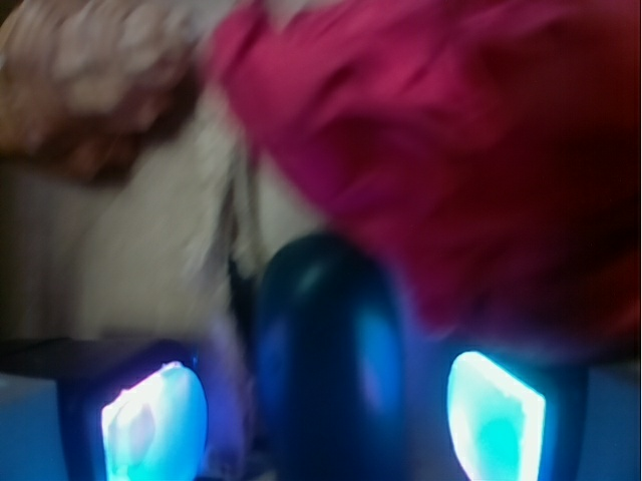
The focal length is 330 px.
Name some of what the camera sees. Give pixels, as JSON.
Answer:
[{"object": "plastic pickle", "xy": [329, 352]}]

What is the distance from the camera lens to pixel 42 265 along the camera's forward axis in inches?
2.64

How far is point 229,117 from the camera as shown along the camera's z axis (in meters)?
0.059

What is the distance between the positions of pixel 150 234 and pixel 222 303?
1.9 cm

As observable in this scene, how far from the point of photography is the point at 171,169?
0.201 ft

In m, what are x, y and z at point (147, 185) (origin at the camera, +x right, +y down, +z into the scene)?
(-0.030, -0.011, 0.062)

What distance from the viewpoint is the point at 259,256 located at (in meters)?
0.063

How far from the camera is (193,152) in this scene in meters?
0.061

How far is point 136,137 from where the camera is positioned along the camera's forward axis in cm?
6.1

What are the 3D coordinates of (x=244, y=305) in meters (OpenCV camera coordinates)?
(-0.012, 0.012, 0.064)

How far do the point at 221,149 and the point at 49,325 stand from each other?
55 mm

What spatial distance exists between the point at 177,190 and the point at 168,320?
0.026 metres

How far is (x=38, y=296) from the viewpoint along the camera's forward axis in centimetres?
6.8

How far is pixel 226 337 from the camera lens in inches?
2.57

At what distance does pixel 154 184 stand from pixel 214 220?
0.013 meters
